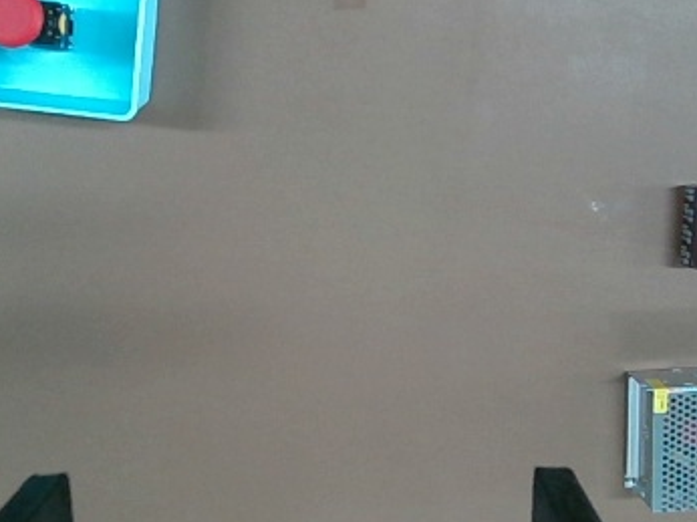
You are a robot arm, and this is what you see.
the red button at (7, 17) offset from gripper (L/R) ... left: 8.0 in
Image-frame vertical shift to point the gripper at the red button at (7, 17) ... up
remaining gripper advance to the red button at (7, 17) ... 12.6 in
